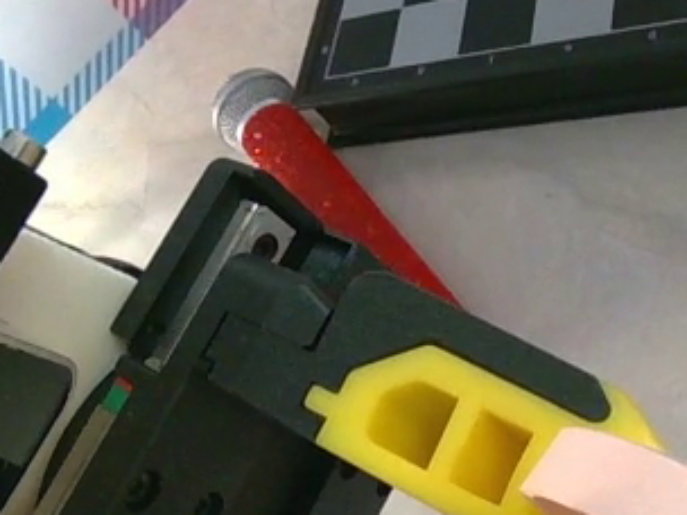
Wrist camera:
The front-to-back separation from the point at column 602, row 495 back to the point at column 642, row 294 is 31.3 centimetres.
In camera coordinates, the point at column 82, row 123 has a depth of 67.3 centimetres.
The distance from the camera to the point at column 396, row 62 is 47.7 centimetres.
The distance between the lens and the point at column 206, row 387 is 13.1 centimetres.
